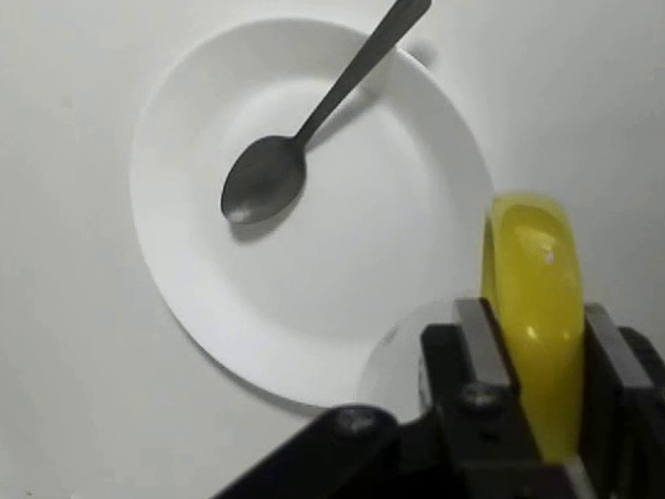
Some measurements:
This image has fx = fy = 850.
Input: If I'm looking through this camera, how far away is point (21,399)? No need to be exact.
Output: roughly 54 centimetres
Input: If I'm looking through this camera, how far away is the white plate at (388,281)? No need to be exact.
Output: roughly 40 centimetres
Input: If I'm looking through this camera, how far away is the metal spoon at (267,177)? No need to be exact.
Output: roughly 39 centimetres
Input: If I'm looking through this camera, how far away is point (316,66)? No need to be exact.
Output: roughly 37 centimetres
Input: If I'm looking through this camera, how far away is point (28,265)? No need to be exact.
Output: roughly 50 centimetres
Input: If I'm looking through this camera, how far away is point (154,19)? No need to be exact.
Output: roughly 41 centimetres
